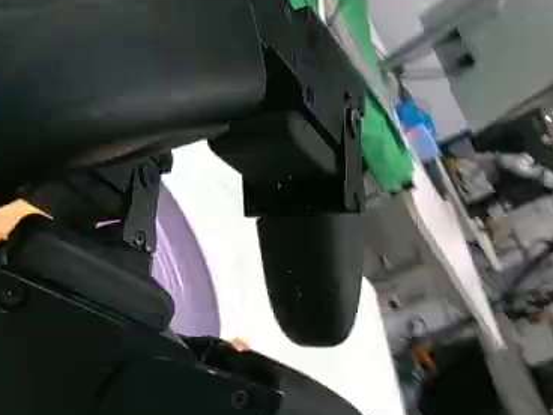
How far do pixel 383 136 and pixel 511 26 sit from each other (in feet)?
2.229

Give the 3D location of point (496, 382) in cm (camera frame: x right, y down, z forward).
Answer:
(96.8, 77.2, 253.5)

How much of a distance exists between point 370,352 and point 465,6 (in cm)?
114.9

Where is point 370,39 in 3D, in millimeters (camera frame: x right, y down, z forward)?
(205, -365, 1336)

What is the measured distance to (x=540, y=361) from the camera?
4820 mm

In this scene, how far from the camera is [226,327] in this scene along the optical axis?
17.44 inches

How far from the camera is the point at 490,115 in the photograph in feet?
4.541

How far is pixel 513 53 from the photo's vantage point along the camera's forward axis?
4.689 ft

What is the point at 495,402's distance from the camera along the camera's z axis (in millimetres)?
2480

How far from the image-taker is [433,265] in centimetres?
136.3

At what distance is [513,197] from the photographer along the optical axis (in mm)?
2680

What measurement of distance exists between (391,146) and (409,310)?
183.1cm

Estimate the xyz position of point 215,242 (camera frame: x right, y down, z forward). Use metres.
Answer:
(-0.051, 0.030, 0.496)

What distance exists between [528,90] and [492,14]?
0.932 ft

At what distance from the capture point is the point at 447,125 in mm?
2236

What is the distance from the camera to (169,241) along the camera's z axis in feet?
1.310
